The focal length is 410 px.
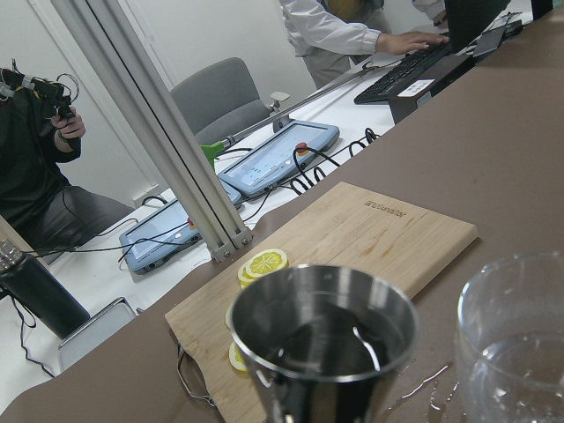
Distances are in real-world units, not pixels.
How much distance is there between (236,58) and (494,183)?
5.982 ft

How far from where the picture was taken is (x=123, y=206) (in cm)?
133.7

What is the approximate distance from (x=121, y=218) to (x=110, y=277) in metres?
0.36

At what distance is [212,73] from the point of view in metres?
2.07

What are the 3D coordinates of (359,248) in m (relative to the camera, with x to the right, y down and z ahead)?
(0.094, 0.042, 0.500)

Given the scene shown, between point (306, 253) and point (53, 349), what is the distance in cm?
61.3

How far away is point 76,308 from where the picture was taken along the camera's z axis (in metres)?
0.83

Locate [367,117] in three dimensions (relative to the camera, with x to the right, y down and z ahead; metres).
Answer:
(0.226, -0.258, 1.098)

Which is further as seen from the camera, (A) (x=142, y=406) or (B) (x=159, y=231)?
(B) (x=159, y=231)

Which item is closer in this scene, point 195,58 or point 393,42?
point 393,42

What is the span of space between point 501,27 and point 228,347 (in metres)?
1.11

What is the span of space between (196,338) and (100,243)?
784 millimetres

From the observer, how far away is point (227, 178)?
3.522ft

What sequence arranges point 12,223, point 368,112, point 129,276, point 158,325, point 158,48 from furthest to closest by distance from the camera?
point 158,48, point 12,223, point 368,112, point 129,276, point 158,325

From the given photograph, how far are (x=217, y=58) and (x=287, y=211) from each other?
2089 mm

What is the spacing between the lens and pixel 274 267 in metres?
0.52

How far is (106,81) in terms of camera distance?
479 millimetres

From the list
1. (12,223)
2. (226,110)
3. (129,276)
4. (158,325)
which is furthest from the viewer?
(226,110)

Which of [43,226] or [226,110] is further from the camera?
[226,110]

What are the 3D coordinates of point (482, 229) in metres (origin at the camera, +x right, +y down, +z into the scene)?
(0.227, 0.018, 0.466)

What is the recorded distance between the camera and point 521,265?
0.17 meters

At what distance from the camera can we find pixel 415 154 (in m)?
0.65

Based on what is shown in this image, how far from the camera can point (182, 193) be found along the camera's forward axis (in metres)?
0.56
